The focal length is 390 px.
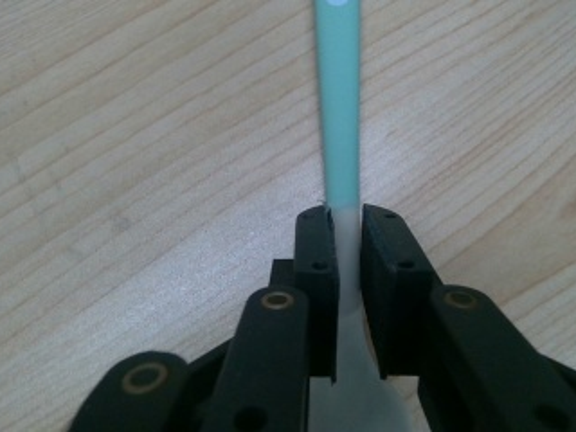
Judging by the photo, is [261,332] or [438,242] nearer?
[261,332]

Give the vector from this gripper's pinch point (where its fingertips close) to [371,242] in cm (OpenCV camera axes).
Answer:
(0.4, -0.2, -2.6)

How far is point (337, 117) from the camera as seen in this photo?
101 millimetres

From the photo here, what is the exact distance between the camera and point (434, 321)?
0.222 ft

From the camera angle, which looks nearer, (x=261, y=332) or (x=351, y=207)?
(x=261, y=332)

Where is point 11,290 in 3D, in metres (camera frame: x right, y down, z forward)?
(-0.082, 0.022, 0.118)

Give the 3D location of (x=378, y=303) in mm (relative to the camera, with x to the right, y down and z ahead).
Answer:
(19, 18, 81)

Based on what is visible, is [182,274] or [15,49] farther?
[15,49]

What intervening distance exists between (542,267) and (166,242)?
11.0 cm

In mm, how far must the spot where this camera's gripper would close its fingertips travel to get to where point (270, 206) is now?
23

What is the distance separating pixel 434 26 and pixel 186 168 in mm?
93

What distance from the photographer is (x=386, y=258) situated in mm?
78

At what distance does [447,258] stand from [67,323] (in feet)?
0.365

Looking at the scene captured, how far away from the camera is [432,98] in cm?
12.1

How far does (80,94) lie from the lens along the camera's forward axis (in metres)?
0.130

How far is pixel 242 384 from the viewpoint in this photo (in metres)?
0.053

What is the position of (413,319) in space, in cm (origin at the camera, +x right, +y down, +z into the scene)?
(2.5, 2.0, 7.6)

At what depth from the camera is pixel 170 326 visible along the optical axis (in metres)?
0.113

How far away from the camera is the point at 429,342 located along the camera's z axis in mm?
72

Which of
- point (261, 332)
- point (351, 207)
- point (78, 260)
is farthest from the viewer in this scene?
point (78, 260)

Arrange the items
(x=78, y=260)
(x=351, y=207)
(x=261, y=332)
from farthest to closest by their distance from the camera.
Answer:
(x=78, y=260), (x=351, y=207), (x=261, y=332)

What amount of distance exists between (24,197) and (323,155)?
0.093m

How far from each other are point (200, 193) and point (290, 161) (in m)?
0.029

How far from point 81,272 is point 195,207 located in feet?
0.126

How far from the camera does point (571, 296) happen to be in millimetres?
106

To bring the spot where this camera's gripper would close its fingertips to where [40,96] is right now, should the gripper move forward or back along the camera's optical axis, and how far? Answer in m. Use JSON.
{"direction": "forward", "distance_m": 0.018}

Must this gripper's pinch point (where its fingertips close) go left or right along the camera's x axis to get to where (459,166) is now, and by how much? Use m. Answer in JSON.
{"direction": "right", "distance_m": 0.037}
